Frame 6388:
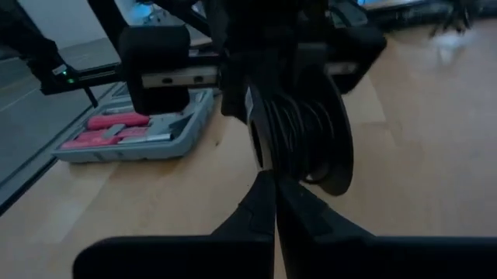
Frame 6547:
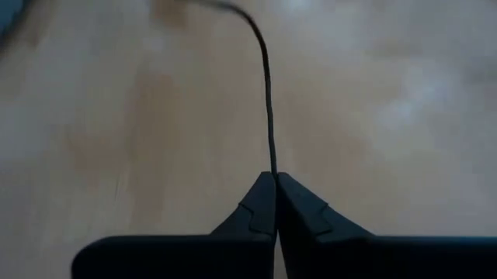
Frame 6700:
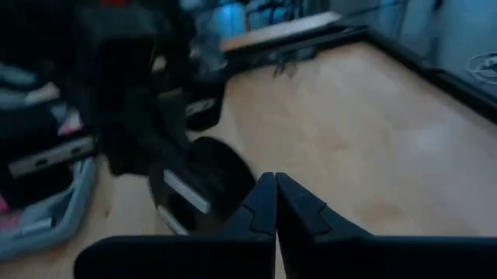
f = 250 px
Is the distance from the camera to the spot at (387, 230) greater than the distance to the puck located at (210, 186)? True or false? true
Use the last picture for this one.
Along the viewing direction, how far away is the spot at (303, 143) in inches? 13.0 inches
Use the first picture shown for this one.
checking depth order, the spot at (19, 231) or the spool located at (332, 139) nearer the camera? the spool located at (332, 139)
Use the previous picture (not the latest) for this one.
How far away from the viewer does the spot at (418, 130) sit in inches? 5.9 inches
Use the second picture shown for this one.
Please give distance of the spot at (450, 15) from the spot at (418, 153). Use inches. 7.0 inches
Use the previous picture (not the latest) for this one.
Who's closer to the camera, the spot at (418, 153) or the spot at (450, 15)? the spot at (418, 153)
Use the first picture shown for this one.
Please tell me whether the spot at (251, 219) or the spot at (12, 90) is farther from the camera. the spot at (12, 90)
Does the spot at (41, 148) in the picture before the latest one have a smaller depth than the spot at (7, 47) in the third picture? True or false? true
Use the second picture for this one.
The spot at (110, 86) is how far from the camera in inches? 7.2 inches
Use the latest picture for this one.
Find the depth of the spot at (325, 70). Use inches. 17.8 inches
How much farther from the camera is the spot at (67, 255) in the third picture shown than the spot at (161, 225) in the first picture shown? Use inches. 1.9 inches
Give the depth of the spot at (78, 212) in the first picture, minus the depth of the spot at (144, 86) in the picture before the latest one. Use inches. 2.9 inches
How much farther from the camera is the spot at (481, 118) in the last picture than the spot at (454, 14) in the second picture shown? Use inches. 3.4 inches
